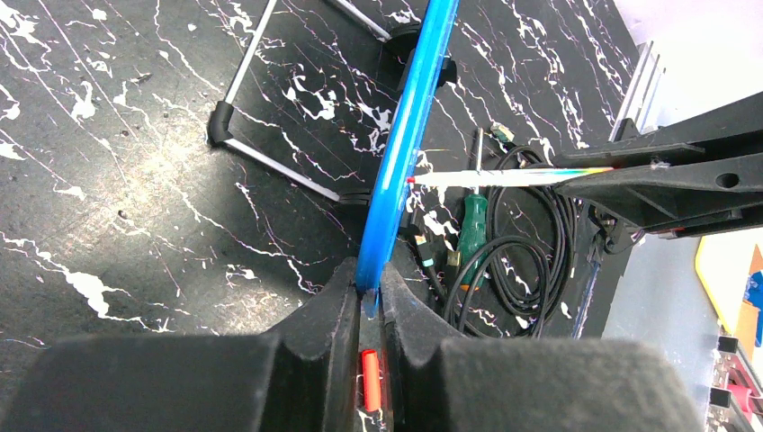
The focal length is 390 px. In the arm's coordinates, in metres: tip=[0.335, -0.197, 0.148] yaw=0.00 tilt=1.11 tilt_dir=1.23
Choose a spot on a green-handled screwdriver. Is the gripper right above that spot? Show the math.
Green-handled screwdriver: pixel (472, 238)
Spot straight below the gripper: (257, 267)
Error right in the picture ≈ 0.186 m
Error up in the picture ≈ 0.027 m
Picture right, in the arm's axes = (cos(yaw), sin(yaw)) = (cos(0.00), sin(0.00)) = (1.000, 0.000)
Picture up, in the arm's axes = (-sin(yaw), cos(yaw)) = (0.000, 1.000)
Move = error right * picture right + error up * picture up = 0.186 * (1.000, 0.000) + 0.027 * (0.000, 1.000) = (0.186, 0.027) m
Goal = tip + move = (0.335, -0.197) + (0.186, 0.027) = (0.521, -0.170) m
Length of the move = sqrt(0.186^2 + 0.027^2) = 0.188 m
Lined up (within 0.02 m)? 0.188 >= 0.02, so no
